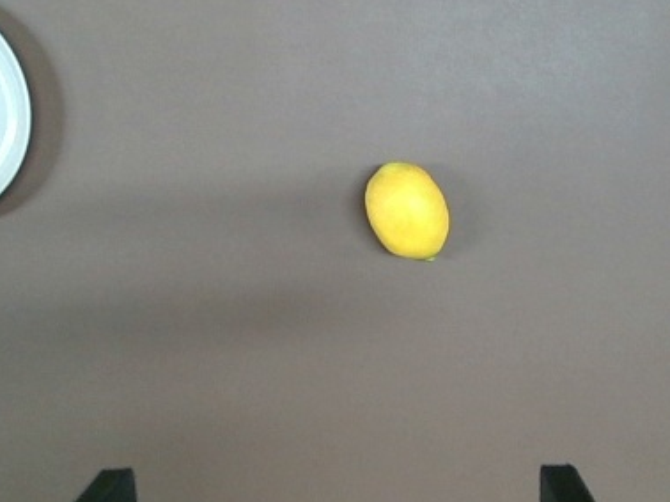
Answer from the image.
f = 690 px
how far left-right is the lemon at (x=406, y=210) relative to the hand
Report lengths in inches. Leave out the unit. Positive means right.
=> 1.3
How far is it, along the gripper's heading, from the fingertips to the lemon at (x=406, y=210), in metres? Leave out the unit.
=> 0.399
